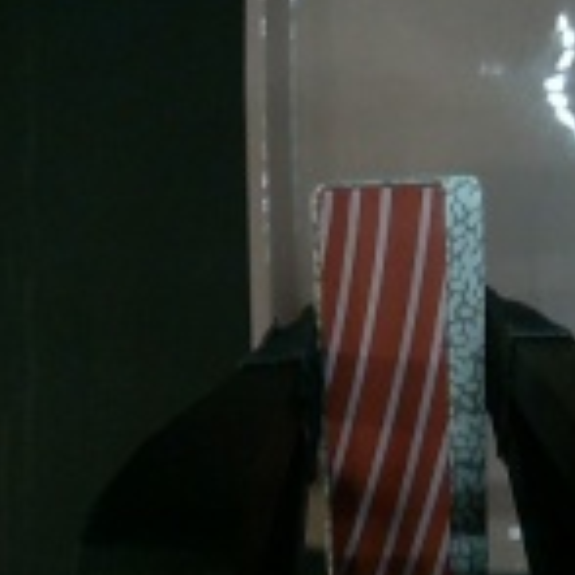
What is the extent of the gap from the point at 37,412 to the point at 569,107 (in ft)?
0.641

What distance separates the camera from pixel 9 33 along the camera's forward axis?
0.240m

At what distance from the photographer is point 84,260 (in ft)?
0.748

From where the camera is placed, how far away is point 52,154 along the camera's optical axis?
0.233 m

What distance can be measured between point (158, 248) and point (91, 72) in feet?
0.182

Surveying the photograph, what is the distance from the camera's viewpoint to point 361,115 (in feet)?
0.653

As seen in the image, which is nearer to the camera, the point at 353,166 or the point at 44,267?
the point at 353,166

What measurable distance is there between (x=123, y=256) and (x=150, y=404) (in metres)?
0.040

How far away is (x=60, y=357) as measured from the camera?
227 mm

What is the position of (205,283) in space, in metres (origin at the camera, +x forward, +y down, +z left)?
(0.216, -0.001, 0.027)

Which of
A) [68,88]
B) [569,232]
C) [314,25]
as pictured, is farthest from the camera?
[68,88]

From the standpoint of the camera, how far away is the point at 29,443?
8.93 inches

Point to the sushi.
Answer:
(397, 404)

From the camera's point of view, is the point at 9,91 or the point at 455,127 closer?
the point at 455,127

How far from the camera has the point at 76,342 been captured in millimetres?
226

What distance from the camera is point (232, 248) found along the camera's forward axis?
0.704 feet

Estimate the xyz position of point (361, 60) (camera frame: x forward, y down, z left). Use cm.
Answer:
(20.0, -5.6, -2.5)

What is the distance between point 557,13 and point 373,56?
6.1cm
